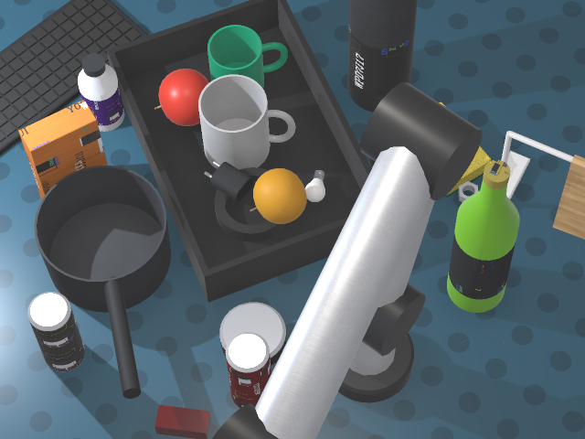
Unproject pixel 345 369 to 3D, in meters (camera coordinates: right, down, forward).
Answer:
(0.053, 0.149, 1.564)

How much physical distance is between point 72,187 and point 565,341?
674mm

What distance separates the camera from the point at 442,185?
163.9cm

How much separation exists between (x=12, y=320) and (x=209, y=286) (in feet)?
0.87

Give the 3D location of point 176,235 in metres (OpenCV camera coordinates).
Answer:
(-0.155, 0.022, 2.115)

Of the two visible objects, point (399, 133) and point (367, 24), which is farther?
point (367, 24)

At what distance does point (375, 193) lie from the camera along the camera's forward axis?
1.61 m

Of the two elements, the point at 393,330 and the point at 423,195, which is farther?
the point at 393,330

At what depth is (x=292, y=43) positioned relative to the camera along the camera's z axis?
87.71 inches

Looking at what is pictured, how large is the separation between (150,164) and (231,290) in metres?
0.22

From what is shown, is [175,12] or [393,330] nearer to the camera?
[393,330]

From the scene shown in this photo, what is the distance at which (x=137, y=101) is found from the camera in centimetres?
221.5

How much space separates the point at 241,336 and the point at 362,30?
441 millimetres

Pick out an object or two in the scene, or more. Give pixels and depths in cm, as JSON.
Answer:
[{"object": "mug", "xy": [234, 112], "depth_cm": 218.1}, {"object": "can", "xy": [56, 331], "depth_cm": 191.4}]

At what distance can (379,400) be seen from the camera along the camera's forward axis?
1.99 metres

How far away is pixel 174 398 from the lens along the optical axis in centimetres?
200.3

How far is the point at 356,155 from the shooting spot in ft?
6.85

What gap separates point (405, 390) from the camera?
200.2 cm
